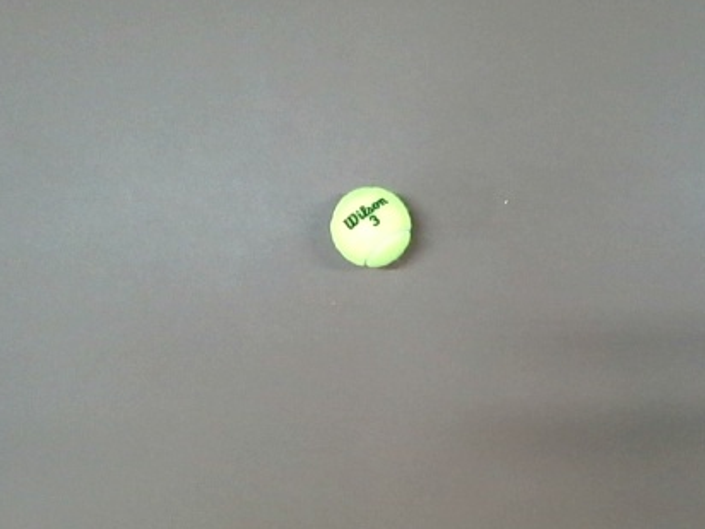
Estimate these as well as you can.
Q1. Hey, how wide's the yellow-green tennis ball near (373,225) in m? No need to be exact. Answer in a sentence.
A1. The breadth of the yellow-green tennis ball near (373,225) is about 0.07 metres.

